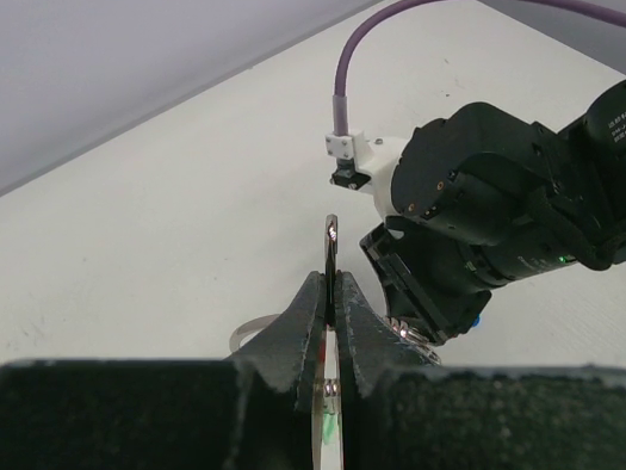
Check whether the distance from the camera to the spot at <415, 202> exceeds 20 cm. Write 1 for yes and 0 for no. 1
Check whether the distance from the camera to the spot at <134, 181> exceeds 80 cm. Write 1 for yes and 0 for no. 0
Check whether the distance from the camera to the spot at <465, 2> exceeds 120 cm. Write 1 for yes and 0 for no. 0
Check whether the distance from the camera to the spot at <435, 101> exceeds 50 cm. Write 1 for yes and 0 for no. 1
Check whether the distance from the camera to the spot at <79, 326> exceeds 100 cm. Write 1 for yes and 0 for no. 0
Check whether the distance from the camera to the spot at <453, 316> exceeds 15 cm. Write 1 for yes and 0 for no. 1
